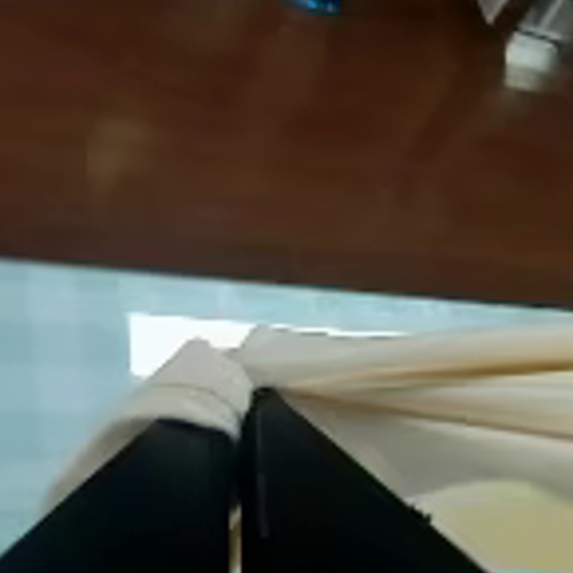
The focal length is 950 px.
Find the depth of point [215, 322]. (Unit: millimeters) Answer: 814 mm.
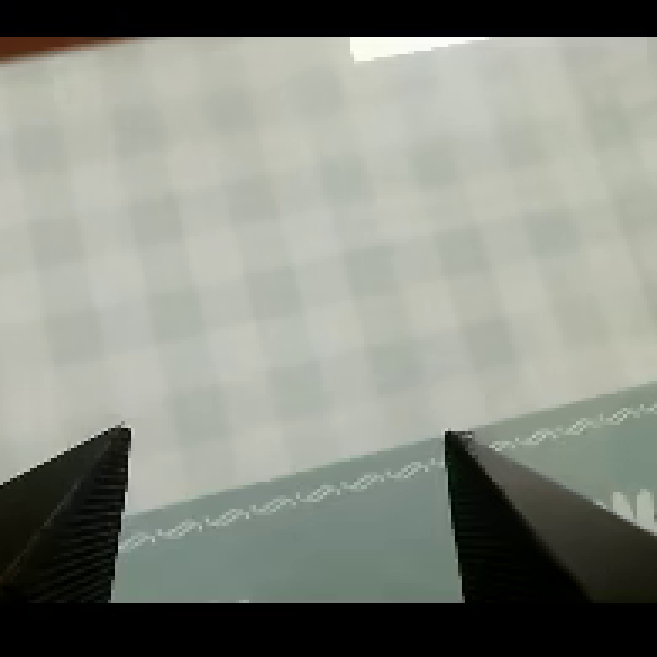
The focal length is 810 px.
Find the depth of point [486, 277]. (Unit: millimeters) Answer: 646 mm.
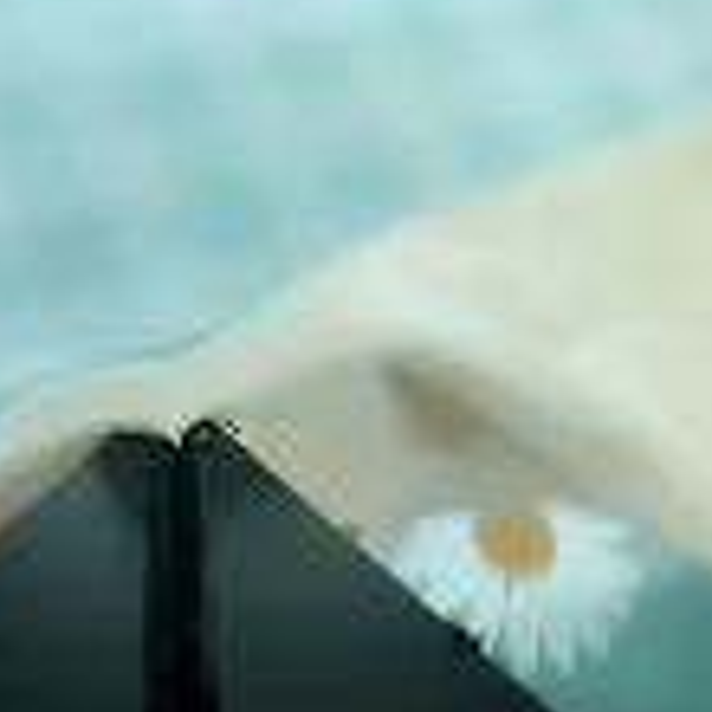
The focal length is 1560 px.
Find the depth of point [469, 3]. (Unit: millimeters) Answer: 825 mm.
